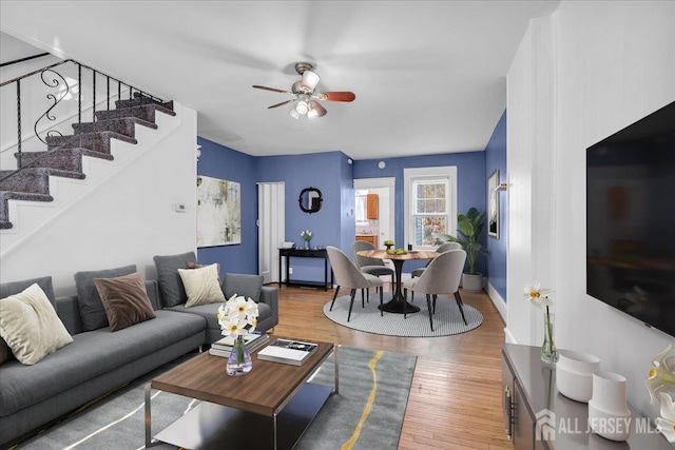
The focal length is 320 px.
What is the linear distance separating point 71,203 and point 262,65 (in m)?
2.00

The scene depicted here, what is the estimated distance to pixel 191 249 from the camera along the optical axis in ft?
13.1

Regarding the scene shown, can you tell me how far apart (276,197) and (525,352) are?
5.61m

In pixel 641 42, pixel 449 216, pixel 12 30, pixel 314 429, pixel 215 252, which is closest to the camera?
pixel 641 42

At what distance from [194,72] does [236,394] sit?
275 centimetres

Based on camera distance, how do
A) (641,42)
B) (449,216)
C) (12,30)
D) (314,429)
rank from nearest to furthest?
(641,42)
(314,429)
(12,30)
(449,216)

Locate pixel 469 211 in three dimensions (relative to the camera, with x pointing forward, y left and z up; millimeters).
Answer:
(5895, -2426, 251)

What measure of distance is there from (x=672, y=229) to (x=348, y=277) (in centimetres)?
311

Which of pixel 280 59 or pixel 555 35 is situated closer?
pixel 555 35

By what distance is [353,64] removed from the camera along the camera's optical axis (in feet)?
9.04

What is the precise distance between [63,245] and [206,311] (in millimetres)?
1266

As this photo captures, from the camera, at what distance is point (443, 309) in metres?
4.41

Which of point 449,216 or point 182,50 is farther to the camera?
point 449,216

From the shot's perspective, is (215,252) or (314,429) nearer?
(314,429)

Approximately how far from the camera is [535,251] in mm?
2225

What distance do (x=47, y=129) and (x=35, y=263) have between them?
189 cm

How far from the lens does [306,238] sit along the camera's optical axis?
238 inches

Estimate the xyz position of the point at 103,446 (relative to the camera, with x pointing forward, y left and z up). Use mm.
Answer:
(1735, 1260, -1195)

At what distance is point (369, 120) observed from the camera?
167 inches

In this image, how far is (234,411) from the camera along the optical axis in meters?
2.00

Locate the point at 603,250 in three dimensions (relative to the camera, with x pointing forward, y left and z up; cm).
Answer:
(141, -117, -11)

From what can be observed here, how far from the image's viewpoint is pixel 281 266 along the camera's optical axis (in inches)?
250

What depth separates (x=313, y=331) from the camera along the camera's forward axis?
11.7 ft
